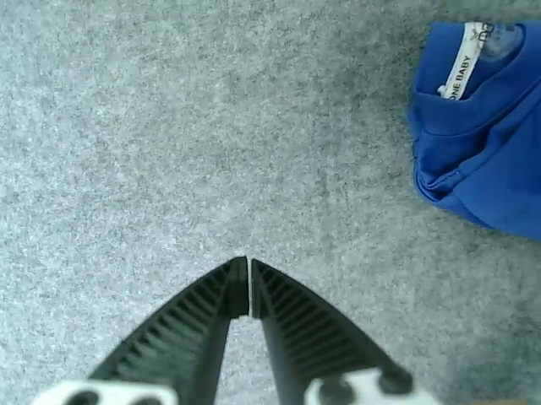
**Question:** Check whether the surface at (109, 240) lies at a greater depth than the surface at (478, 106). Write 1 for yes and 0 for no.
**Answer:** 1

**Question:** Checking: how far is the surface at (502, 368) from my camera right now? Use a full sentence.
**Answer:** Along the camera's viewing axis, the surface at (502, 368) is 24.1 centimeters out.

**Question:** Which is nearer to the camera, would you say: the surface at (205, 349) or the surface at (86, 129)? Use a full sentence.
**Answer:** Weighing the surface at (205, 349) against the surface at (86, 129) for camera distance, the nearer is the surface at (205, 349).

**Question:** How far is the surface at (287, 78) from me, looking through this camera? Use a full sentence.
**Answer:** The camera is separated from the surface at (287, 78) by 23.4 centimeters.

